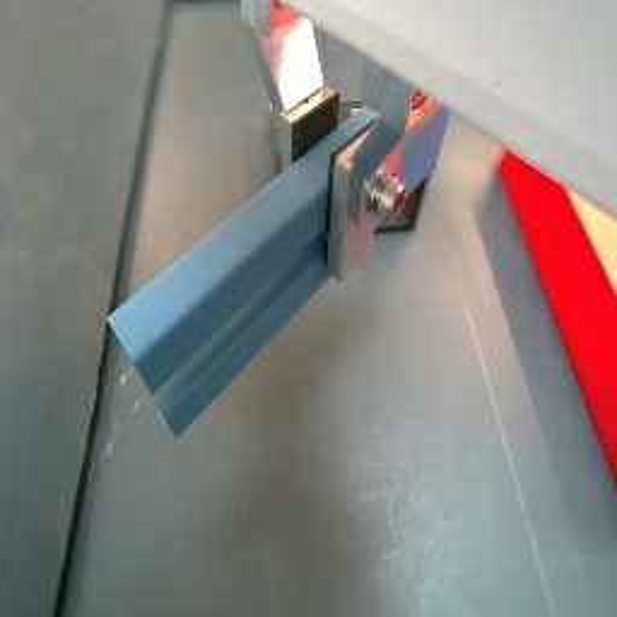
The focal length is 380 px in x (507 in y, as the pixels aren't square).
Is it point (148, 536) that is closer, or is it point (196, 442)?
point (148, 536)

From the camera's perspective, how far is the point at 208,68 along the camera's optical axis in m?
0.390

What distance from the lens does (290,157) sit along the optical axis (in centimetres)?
13.8

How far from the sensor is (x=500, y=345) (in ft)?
0.835

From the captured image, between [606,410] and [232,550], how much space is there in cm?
22.5

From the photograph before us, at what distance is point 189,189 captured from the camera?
317mm

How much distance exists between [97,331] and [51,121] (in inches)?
4.98

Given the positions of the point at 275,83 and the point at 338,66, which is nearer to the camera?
the point at 275,83

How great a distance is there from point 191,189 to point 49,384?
0.521ft

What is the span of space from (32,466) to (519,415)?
0.280 m

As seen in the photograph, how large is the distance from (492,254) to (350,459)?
6.53 inches

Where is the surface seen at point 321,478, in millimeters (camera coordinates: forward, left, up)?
(219, -12, -73)

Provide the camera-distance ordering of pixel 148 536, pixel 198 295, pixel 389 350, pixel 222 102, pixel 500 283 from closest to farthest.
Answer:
pixel 198 295 < pixel 148 536 < pixel 389 350 < pixel 500 283 < pixel 222 102

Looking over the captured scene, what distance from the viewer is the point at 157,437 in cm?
23.0

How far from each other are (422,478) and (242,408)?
11.3cm

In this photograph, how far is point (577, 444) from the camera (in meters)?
0.226

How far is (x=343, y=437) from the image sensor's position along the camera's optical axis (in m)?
0.229

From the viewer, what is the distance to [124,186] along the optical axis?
0.981 ft

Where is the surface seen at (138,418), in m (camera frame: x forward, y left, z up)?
(0.234, 0.102, -0.050)

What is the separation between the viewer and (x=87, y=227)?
10.40 inches

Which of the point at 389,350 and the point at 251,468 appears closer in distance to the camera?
the point at 251,468

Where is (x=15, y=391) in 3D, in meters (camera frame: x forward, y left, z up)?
(0.201, 0.154, -0.033)

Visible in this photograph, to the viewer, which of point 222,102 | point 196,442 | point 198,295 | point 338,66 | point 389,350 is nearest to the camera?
point 198,295
